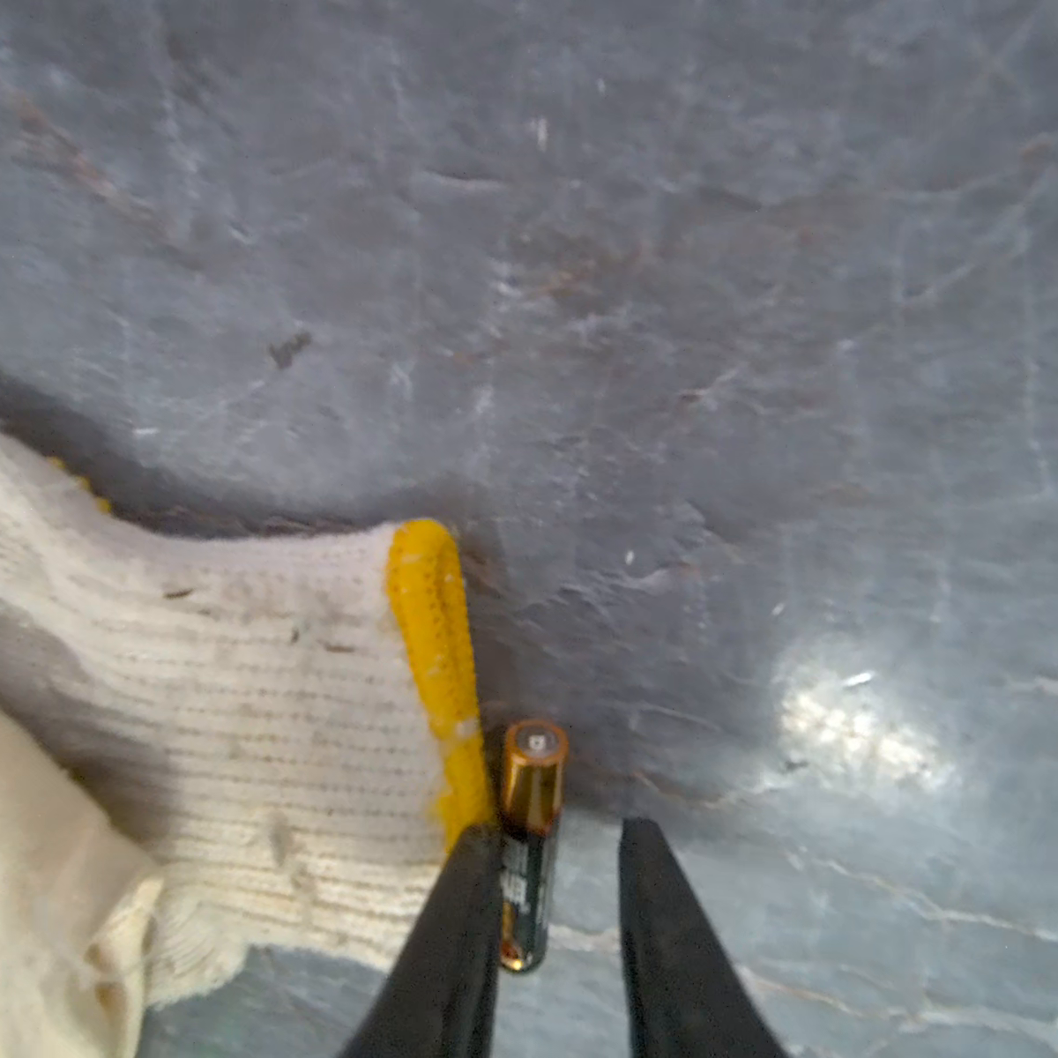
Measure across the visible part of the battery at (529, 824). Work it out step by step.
True size ~ 4.1 cm
Opposite edges: (517, 972), (538, 720)
Size in the image = sqrt((538 - 517)**2 + (972 - 720)**2) = 253 px
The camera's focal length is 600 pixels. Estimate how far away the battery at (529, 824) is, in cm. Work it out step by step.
Depth = focal length * true size / size in the image = 600 * 4.1 / 253 = 9.7 cm
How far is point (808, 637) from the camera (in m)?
0.089
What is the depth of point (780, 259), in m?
0.075
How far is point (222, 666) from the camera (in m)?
0.089
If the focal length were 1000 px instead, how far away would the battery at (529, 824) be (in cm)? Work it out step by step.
Depth = focal length * true size / size in the image = 1000 * 4.1 / 253 = 16.2 cm
